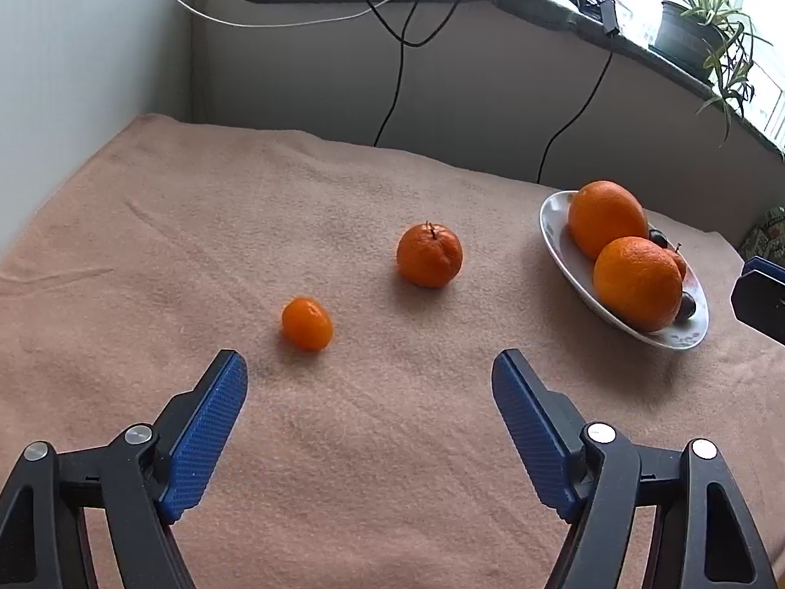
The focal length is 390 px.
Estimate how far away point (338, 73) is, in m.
0.445
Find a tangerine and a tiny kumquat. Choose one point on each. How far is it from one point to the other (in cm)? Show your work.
Tangerine: pixel (430, 256), depth ≈ 23.1 cm
Tiny kumquat: pixel (306, 324), depth ≈ 19.1 cm
Offset across the image ≈ 7.5 cm
Depth offset = 23.1 − 19.1 = 4.0 cm
Distance = √(offset across the image² + depth offset²) = √(7.5² + 4.0²) = 8.5 cm
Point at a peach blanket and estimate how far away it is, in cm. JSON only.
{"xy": [378, 496], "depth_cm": 14.4}
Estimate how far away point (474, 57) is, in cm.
42.6
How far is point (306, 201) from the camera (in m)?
0.284
